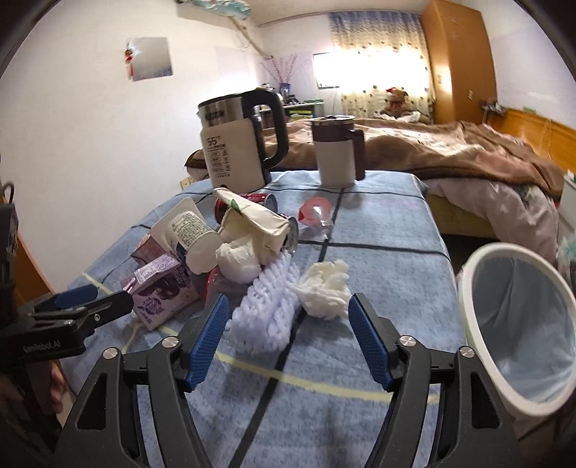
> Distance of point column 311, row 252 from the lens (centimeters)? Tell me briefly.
Roughly 26.2 centimetres.
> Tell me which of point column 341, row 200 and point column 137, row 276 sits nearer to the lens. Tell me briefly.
Point column 137, row 276 is nearer.
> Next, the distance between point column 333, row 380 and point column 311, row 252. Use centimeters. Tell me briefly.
Around 15.5 centimetres.
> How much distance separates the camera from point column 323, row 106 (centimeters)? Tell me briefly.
Roughly 248.5 centimetres from the viewpoint.
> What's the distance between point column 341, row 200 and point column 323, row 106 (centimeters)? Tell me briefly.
approx 275.3 centimetres
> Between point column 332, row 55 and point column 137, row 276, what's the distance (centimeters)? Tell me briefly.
It comes to 313.5 centimetres.
